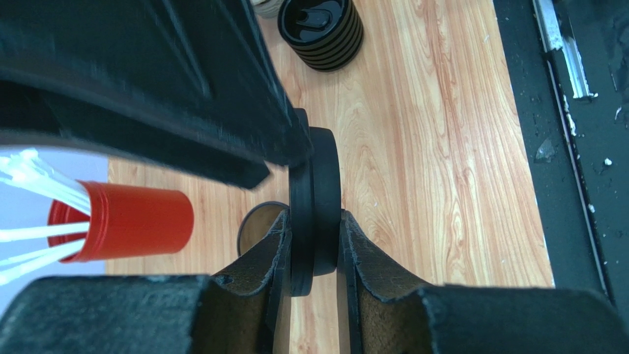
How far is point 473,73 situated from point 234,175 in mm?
320

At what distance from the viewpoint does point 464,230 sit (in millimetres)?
333

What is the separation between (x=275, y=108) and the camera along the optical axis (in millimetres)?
102

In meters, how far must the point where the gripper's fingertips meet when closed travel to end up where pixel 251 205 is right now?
0.329

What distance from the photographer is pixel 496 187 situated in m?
0.325

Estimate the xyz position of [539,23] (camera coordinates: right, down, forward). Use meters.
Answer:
(0.227, -0.161, 0.325)

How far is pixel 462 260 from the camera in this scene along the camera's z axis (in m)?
0.331

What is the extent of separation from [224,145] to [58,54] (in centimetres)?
4.2

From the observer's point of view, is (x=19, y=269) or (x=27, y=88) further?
(x=19, y=269)

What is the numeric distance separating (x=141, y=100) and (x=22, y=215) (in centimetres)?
61.7

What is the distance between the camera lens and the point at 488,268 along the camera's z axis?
1.047ft

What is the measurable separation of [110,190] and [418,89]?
410mm

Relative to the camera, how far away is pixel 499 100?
13.11 inches

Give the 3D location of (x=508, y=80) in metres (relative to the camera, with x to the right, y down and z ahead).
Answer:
(0.198, -0.104, 0.331)

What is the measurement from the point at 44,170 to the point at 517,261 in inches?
20.52

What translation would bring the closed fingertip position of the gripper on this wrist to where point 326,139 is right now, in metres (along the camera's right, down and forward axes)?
(0.004, -0.035, -0.022)

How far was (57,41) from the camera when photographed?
0.067m

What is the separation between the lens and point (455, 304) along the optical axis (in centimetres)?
3.1

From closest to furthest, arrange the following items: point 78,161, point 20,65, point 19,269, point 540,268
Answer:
point 20,65 < point 540,268 < point 19,269 < point 78,161

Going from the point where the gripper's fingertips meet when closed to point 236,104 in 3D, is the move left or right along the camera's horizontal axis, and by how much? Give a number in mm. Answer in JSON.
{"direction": "left", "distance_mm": 24}

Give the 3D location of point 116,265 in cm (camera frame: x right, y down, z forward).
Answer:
(-37.6, 15.8, 58.7)

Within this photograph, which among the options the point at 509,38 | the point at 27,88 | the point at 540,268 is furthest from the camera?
the point at 509,38

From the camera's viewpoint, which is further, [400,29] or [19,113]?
[400,29]

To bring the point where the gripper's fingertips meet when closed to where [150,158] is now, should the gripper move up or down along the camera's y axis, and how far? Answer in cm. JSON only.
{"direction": "up", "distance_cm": 2.7}

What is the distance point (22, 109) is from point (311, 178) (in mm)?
92

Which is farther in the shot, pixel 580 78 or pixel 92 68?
pixel 580 78

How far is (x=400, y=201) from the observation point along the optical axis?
14.44 inches
